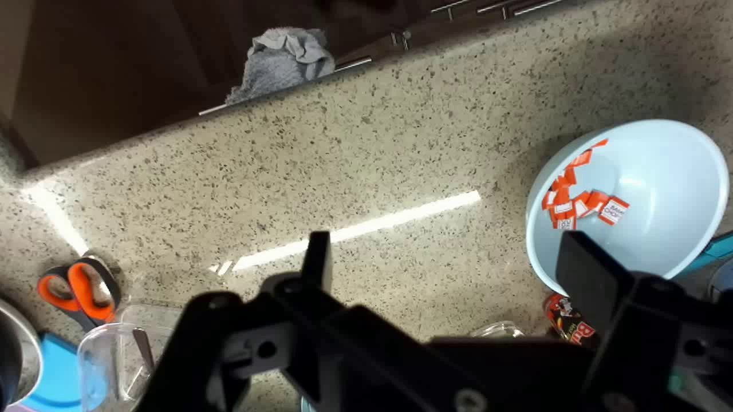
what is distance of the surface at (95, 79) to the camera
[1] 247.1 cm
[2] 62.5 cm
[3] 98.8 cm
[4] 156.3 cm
[2]
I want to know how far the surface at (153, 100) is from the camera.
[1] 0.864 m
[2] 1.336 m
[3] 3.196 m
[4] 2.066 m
[1]
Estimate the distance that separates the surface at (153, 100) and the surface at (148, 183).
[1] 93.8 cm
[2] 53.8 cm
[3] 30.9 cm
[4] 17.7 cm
[2]
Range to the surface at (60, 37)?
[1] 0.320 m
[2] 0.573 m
[2]
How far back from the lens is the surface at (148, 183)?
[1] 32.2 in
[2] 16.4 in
[2]
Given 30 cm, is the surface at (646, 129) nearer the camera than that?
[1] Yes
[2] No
[2]
